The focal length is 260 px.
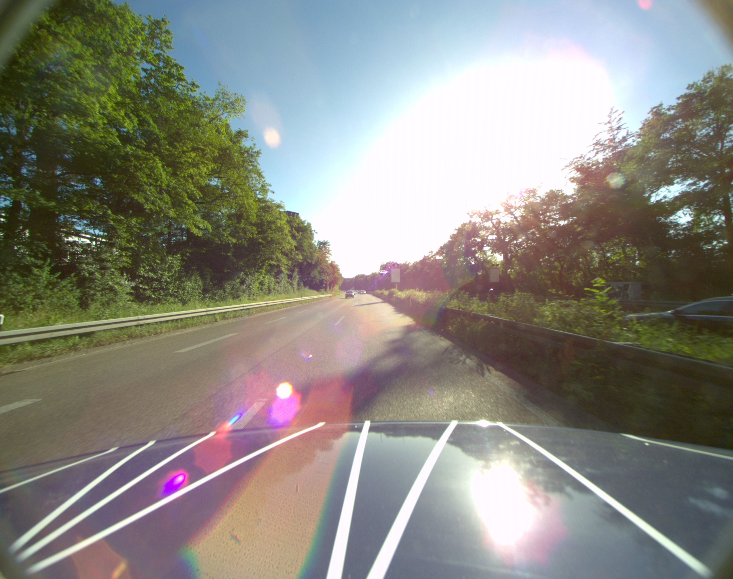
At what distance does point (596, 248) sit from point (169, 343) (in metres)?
30.2

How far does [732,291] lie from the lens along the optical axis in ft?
45.8

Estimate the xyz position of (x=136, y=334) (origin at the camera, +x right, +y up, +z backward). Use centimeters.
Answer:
(-830, -149, -922)

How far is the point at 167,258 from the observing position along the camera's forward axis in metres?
15.4

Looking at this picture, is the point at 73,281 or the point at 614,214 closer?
the point at 73,281

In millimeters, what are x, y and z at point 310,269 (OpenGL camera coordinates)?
(-12538, 4870, -55862)

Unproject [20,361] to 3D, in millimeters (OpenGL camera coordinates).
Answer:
(-8233, -1639, -6102)

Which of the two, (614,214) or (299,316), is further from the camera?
(614,214)

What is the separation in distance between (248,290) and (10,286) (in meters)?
16.8

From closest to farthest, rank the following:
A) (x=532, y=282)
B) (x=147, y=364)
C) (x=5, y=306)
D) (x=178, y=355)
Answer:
(x=147, y=364), (x=178, y=355), (x=5, y=306), (x=532, y=282)

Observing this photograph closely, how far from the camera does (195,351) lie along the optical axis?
25.1ft

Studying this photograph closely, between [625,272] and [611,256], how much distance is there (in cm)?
615

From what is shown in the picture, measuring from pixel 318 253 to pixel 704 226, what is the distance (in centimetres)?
4470

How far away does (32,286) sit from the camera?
357 inches

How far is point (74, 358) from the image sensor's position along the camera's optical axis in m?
7.12

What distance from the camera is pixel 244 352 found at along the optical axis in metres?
7.31

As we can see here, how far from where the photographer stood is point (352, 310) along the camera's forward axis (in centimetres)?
2057

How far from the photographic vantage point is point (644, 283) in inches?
743

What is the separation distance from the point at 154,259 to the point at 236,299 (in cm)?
840

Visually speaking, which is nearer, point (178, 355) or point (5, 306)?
point (178, 355)

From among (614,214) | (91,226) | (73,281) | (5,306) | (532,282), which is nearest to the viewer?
(5,306)

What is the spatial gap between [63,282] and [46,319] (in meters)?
2.02

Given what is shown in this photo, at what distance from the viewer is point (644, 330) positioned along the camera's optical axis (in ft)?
12.4
